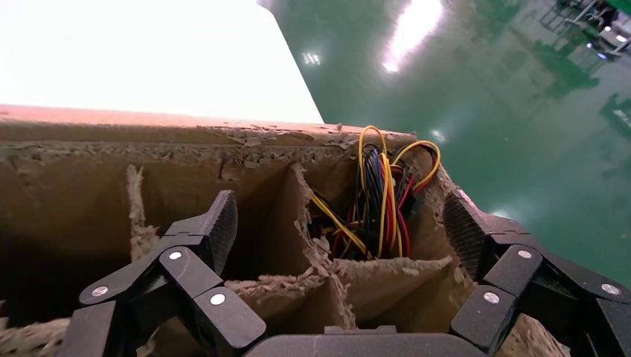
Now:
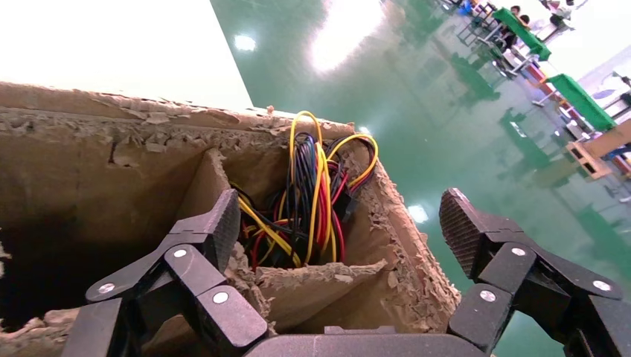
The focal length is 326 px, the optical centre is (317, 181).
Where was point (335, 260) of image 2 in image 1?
[402, 255]
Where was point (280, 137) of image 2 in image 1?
[349, 149]
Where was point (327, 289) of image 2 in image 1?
[397, 281]
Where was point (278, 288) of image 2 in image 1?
[353, 277]
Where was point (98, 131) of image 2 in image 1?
[212, 155]
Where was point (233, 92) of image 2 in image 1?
[305, 109]
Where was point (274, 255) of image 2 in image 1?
[352, 250]
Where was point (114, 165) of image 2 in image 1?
[222, 180]
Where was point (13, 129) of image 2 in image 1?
[161, 157]
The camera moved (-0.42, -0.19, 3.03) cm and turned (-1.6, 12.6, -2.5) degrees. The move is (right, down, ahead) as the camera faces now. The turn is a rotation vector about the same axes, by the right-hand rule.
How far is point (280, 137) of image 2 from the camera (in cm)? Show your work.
Same point in image 1: (349, 149)
Lens distortion: small
With the camera's turn undone = (349, 149) rotated by (1.6, -12.6, 2.5) degrees = (279, 140)
Disparity in y = 140 - 137 = 3 px, too small to triangulate
Estimated depth ~ 19.6 cm
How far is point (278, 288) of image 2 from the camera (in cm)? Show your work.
Same point in image 1: (353, 277)
Lens distortion: small
With the camera's turn undone = (353, 277) rotated by (1.6, -12.6, 2.5) degrees = (277, 267)
Disparity in y = 267 - 288 = -21 px
Pixels from centre = 267 - 181 = 86 px
Depth = (focal length * move down - pixels from centre * move ahead) / disparity = (326 * (-0.19) - 86 * 3.03) / (-21) = (-61.94 - 260.58) / (-21) = -322.52 / (-21) = 15.4 cm
